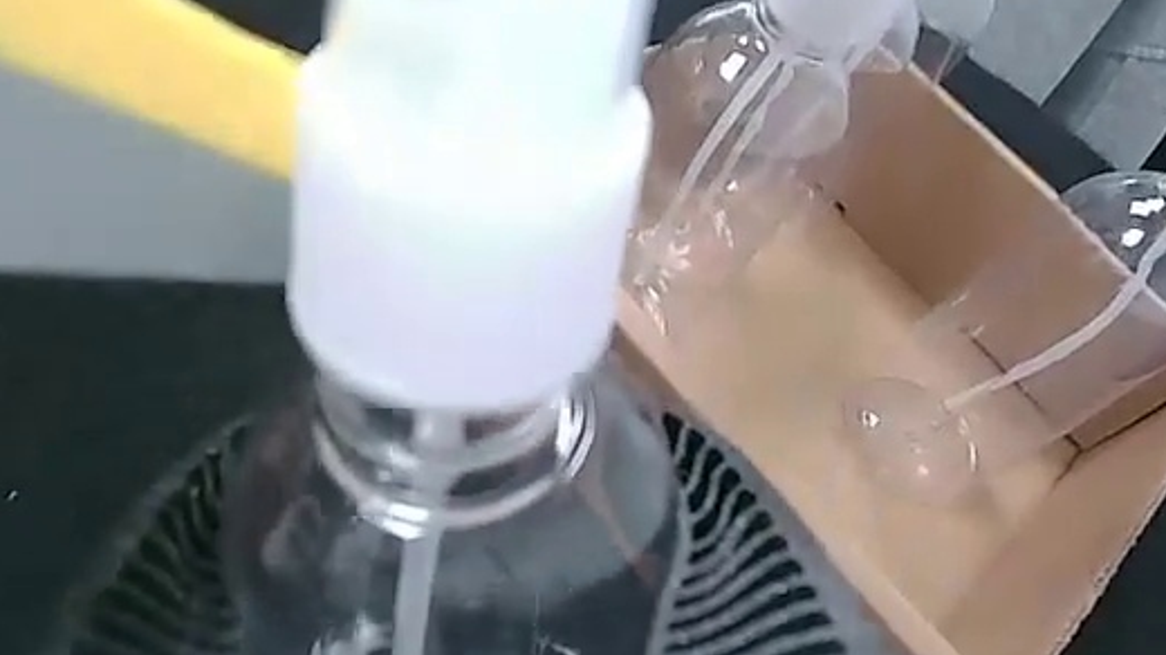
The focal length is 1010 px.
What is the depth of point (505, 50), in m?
0.07
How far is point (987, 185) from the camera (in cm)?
28.8
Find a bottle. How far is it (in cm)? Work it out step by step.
Position in the image: (1081, 317)
Opposite edges: (1030, 238), (1132, 388)
Size in pixels = sqrt((1132 - 1030)^2 + (388 - 238)^2) = 181 px
True size: about 4.0 cm
Depth = focal length * true size / size in pixels = 1010 * 4.0 / 181 = 22.3 cm
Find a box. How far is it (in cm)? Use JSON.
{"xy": [981, 586], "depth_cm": 25.4}
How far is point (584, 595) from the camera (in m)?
0.10
